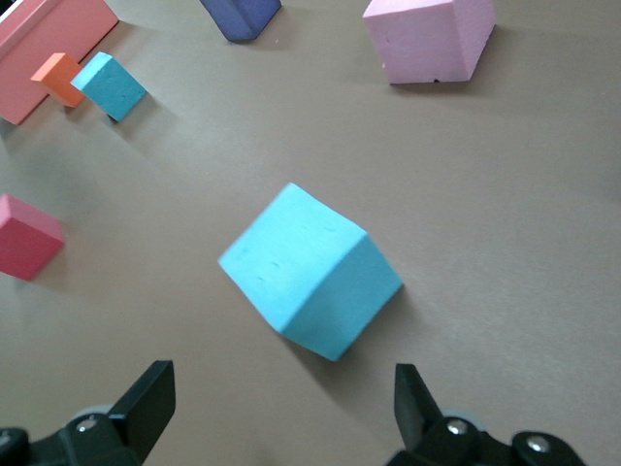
Across the image, toward the orange cube seen at (56, 73), which way does the free blue block seen at (305, 264) need to go? Left or right?
Answer: Left.
Is a finger opening of 10cm wide enough for the free blue block seen at (305, 264)? (yes/no)
Answer: Yes.
From the camera's point of view, does the orange cube seen at (56, 73) need to move closer or farther to get to the free blue block seen at (305, 264)?
Answer: Closer.
On screen, must the free blue block seen at (305, 264) move down or up to reach the orange cube seen at (56, 73)?
Answer: Up.
